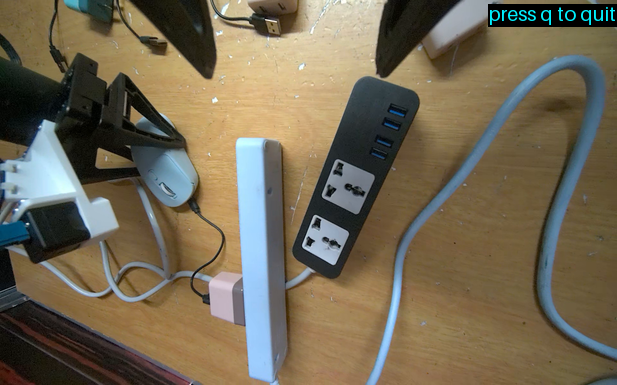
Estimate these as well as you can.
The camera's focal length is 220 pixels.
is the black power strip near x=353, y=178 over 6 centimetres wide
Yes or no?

No.

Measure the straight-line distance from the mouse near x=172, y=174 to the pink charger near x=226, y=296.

13.9 centimetres.

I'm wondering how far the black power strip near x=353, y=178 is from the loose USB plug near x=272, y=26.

15.0 centimetres.

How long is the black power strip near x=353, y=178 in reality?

15.7 centimetres.

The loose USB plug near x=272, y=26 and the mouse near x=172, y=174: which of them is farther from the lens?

The mouse.

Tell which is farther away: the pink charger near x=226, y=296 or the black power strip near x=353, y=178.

The pink charger.

